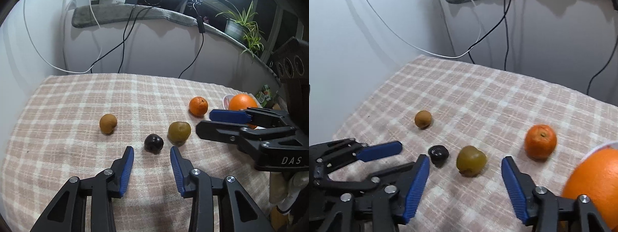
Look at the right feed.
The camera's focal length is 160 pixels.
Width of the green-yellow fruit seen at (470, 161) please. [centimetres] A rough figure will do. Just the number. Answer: 3
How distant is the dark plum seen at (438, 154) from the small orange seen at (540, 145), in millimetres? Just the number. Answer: 115
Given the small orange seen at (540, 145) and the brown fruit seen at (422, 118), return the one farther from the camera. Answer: brown fruit
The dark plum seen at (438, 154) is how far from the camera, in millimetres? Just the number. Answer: 182
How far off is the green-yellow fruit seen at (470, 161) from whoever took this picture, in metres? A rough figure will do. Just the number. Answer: 0.16
